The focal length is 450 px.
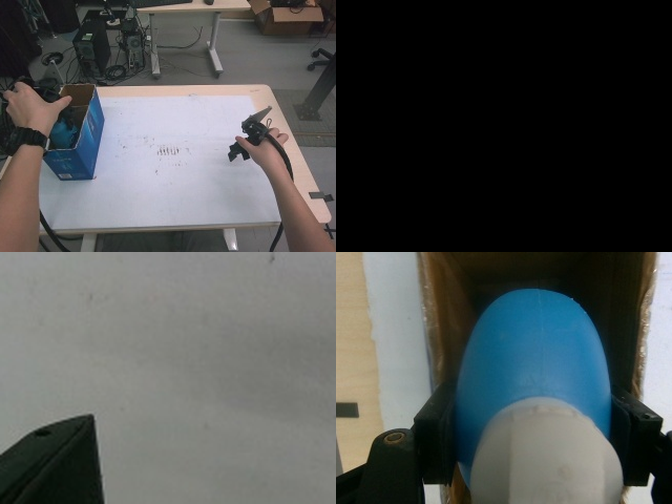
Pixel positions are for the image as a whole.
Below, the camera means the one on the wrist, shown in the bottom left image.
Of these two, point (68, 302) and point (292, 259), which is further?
point (68, 302)

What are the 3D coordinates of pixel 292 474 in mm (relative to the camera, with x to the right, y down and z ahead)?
(40, 31, 139)

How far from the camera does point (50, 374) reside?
168 millimetres

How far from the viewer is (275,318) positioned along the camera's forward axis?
13.6 cm

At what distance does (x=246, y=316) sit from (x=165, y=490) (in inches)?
2.60

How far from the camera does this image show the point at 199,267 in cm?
14.4

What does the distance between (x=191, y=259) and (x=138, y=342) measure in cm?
3.3

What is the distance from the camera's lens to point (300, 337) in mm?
134

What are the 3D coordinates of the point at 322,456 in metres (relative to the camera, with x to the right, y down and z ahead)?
(0.049, 0.025, 0.135)

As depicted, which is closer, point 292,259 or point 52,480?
point 52,480

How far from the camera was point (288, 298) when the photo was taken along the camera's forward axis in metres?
0.134

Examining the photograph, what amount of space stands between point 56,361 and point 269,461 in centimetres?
8.2

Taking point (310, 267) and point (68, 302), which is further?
point (68, 302)

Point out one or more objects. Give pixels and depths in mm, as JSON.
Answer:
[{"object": "bare white sheet", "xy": [288, 316], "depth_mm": 135}]

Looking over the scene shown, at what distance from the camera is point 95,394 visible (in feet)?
0.532

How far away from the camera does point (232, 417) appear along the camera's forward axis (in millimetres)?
145

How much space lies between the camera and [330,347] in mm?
131
